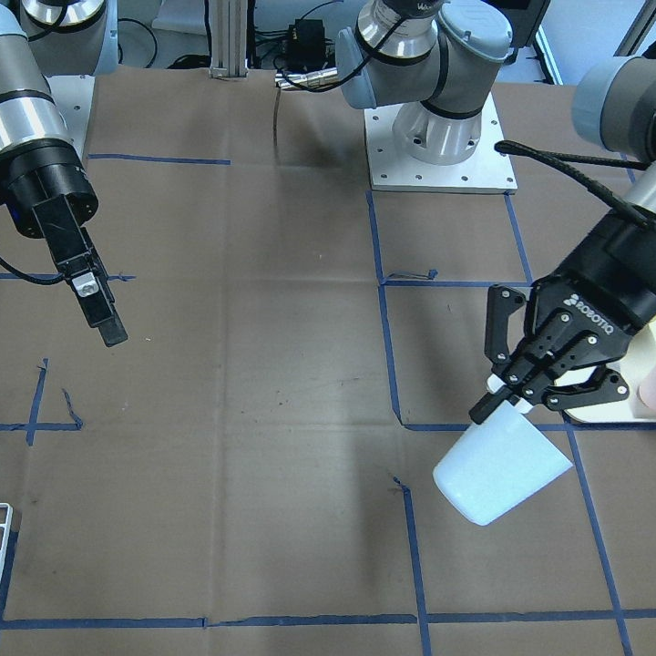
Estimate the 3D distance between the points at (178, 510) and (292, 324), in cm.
31.3
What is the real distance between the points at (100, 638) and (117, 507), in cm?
14.8
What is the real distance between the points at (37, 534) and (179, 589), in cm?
18.5
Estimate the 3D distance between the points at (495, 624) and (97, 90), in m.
1.060
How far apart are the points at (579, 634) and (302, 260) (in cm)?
61.7
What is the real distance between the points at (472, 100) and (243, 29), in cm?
41.4
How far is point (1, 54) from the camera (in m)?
0.555
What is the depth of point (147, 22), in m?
2.316
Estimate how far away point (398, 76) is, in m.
0.930
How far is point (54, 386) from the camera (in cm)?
86.8
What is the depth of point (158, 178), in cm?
106.9
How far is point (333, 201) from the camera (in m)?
1.057
